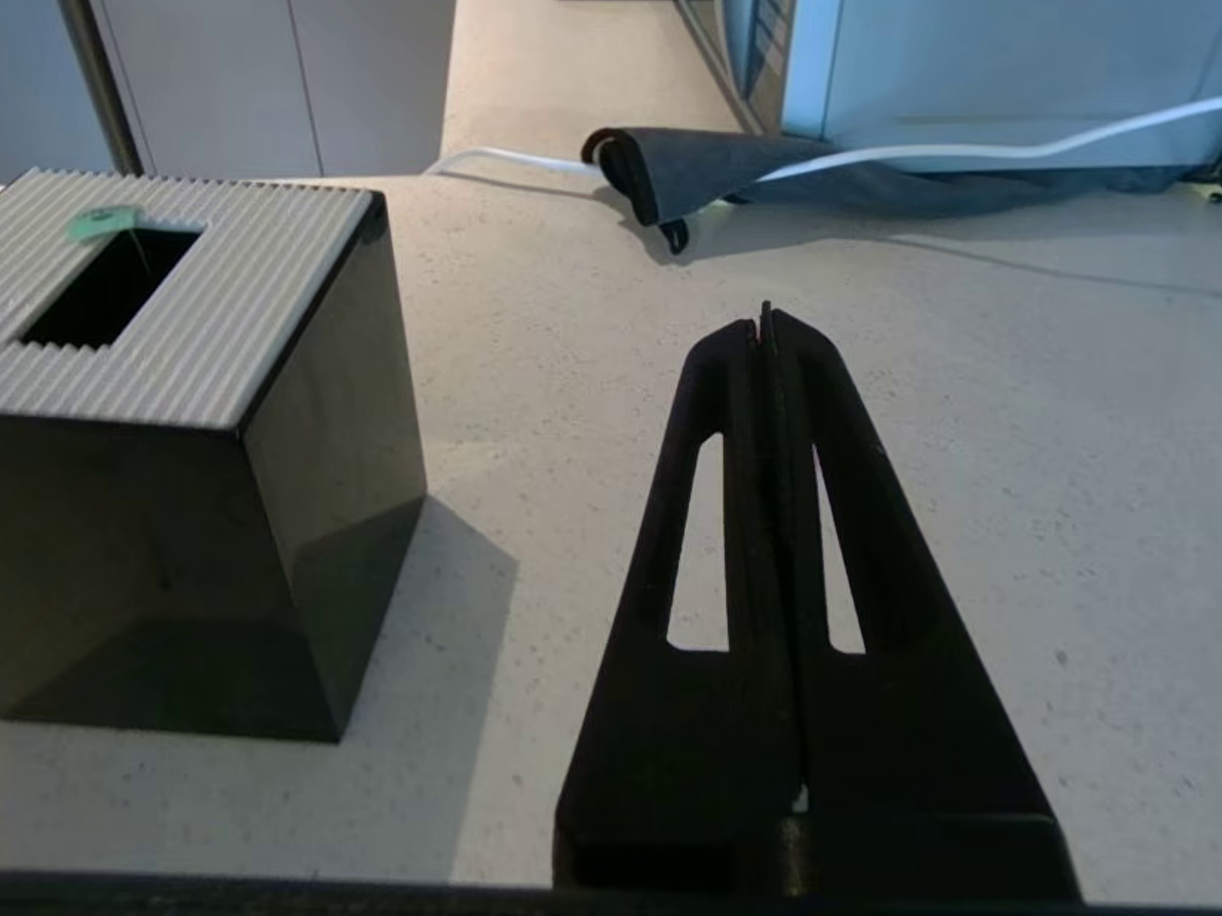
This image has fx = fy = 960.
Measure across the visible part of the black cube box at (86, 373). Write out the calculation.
Physical size ≈ 18.9 cm
Edges: (64, 722), (99, 175)
Size in the image = √((99 - 64)² + (722 - 175)²) = 548 px
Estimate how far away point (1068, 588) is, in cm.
40.3
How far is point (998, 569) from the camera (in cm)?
41.0
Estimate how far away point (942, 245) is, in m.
0.618
